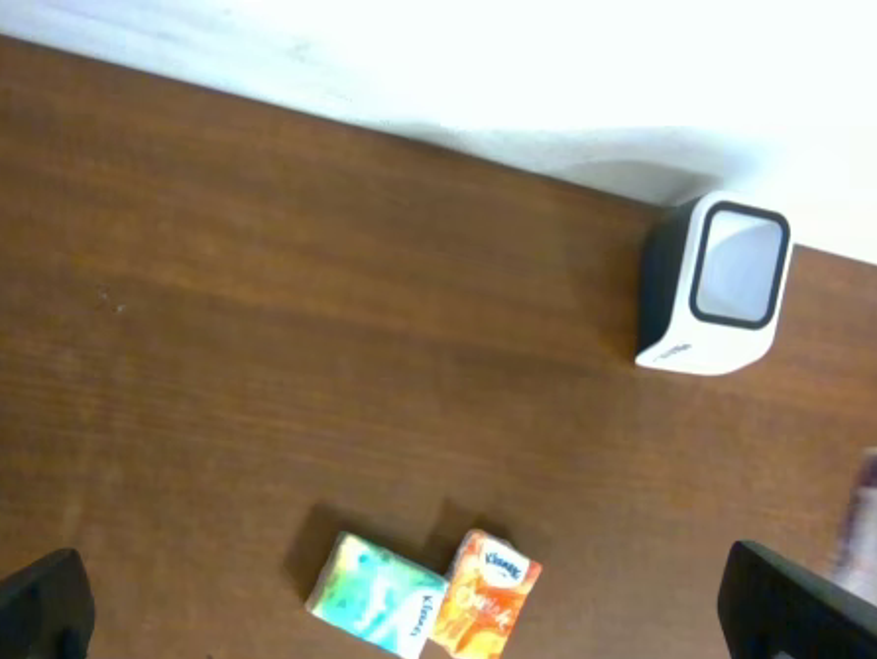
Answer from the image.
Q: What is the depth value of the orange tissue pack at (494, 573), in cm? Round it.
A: 41 cm
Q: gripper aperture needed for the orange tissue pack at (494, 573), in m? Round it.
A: 0.05 m
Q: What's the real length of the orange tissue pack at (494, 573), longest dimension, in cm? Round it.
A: 7 cm
